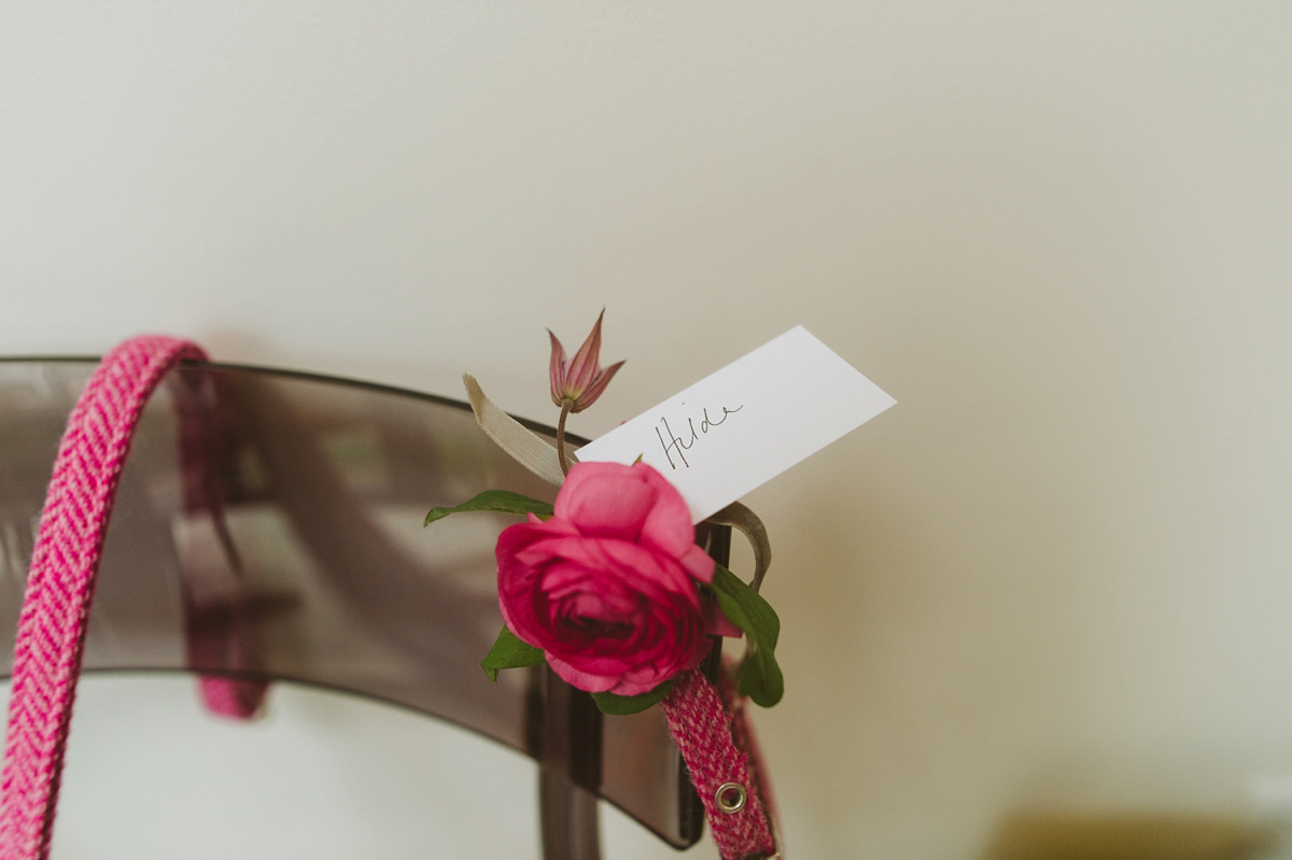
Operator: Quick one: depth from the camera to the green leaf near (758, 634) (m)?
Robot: About 0.196 m
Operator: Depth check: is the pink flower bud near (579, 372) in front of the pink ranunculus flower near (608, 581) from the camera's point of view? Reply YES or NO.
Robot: NO
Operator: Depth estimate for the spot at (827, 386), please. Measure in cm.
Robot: About 21.2 cm
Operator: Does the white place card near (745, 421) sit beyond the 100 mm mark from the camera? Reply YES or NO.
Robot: YES
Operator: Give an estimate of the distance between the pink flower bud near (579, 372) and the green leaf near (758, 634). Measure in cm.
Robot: About 8.3 cm
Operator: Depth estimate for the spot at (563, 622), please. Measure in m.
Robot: About 0.190 m
